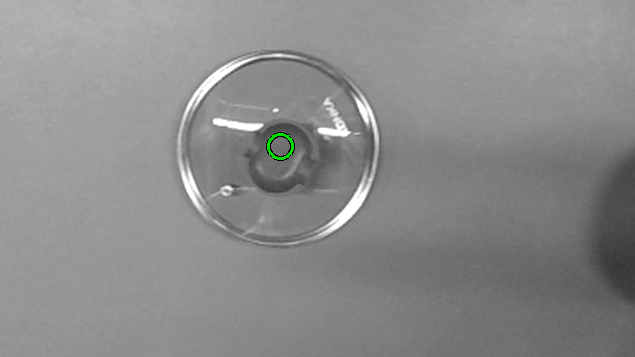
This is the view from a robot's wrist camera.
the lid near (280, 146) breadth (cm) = 17.4
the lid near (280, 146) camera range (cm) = 50.8
